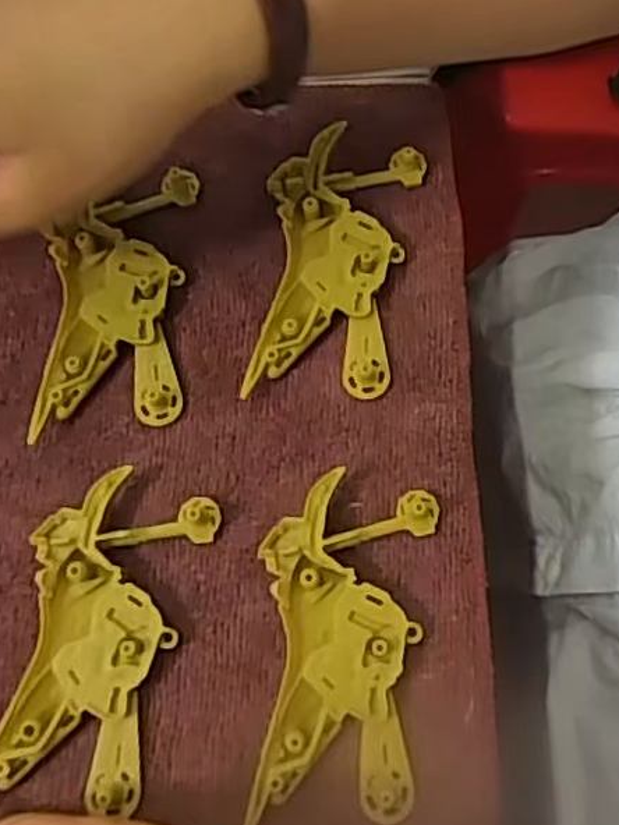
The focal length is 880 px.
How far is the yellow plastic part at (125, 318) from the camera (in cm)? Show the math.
Opposite edges: (174, 167), (155, 428)
True size ~ 9.3 cm
Apparent size = sqrt((174 - 155)**2 + (428 - 167)**2) = 262 px
Distance = focal length * true size / apparent size = 880 * 9.3 / 262 = 31.2 cm
